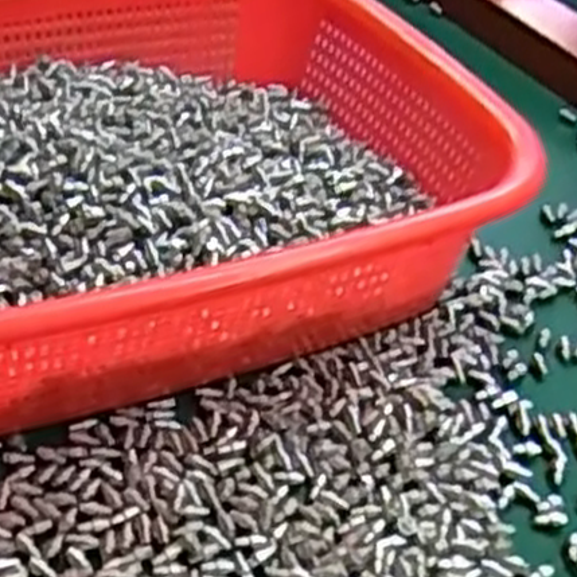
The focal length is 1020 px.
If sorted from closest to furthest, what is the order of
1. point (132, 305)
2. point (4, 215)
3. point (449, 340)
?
point (132, 305) → point (4, 215) → point (449, 340)

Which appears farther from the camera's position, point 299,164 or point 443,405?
point 299,164

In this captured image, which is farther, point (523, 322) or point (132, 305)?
point (523, 322)

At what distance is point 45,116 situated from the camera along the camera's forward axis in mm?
395

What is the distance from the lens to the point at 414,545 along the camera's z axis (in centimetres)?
32.5

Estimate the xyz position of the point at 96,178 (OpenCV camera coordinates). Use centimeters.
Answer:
(-7.1, -4.1, 37.0)

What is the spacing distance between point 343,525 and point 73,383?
0.10m

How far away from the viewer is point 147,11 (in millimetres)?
463

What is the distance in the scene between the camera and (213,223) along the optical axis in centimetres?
38.0

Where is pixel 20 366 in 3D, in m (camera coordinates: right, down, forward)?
(-0.080, 0.024, 0.303)

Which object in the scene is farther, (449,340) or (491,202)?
(449,340)

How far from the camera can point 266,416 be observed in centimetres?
35.4

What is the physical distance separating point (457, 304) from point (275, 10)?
166mm

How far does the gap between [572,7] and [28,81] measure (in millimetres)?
403

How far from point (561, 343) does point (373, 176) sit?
0.326ft

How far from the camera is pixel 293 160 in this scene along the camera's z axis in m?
0.43

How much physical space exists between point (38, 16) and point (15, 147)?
9.0 centimetres

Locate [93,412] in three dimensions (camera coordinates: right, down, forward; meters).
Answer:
(-0.065, 0.041, 0.340)

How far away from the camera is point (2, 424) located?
32.0 cm

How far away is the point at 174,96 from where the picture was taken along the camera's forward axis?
444 millimetres

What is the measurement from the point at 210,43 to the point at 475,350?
0.20 meters

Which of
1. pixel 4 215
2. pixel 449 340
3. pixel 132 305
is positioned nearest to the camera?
pixel 132 305

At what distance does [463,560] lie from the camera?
1.068 ft
